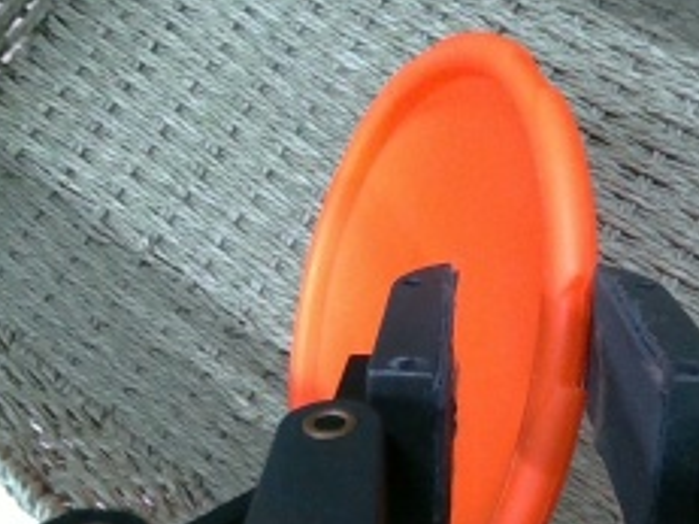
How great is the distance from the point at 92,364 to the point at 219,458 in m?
0.07

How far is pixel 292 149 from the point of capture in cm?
26.1

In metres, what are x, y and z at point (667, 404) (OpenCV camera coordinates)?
(0.034, 0.015, 0.066)

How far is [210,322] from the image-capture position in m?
0.25

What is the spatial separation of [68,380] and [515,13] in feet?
0.72

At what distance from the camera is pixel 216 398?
246 mm

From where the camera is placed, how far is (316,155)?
0.26 m

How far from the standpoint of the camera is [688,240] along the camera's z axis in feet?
0.65

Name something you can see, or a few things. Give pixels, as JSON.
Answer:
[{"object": "orange plate", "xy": [452, 210]}]

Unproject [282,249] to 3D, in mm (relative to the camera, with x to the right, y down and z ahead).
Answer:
(-24, -5, 251)

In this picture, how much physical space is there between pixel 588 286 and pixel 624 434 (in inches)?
1.06

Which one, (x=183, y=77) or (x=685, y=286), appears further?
(x=183, y=77)

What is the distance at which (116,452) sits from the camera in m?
0.23

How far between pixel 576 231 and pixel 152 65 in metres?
0.24

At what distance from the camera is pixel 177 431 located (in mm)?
248

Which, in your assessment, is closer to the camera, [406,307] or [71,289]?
[406,307]

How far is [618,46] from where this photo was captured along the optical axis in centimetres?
22.3

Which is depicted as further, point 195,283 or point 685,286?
point 195,283
